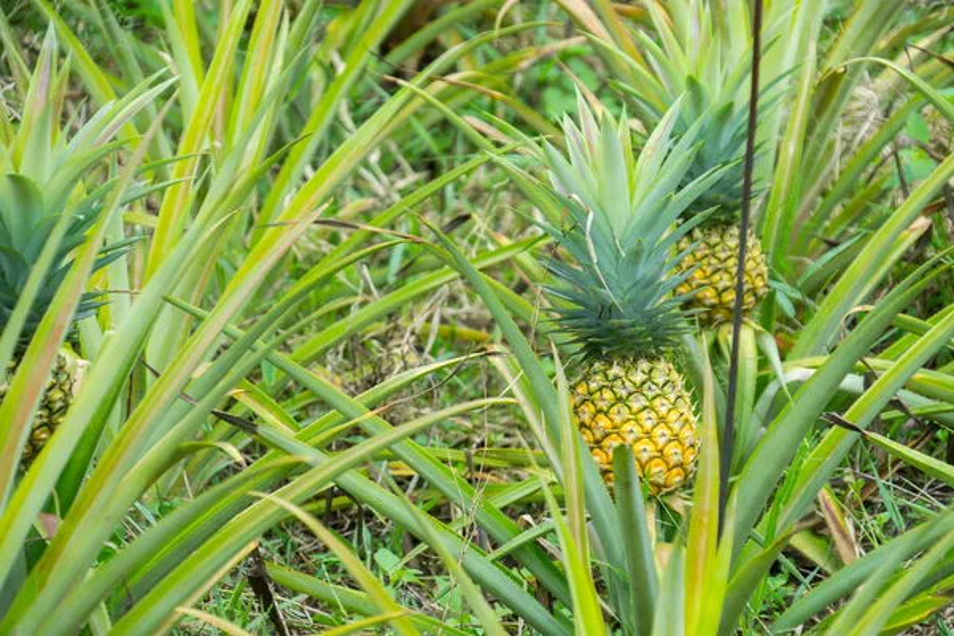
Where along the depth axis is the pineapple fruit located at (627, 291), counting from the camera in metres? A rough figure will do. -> Approximately 1.6 meters.
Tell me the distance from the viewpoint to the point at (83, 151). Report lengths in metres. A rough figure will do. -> Approximately 1.5 meters.
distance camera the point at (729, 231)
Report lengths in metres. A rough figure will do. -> Approximately 1.8 meters.
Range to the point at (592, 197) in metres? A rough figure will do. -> Approximately 1.6 meters.
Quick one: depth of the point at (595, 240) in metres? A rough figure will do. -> Approximately 1.6 meters.
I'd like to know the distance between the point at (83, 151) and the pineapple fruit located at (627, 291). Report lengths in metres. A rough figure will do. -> Approximately 0.5 meters.
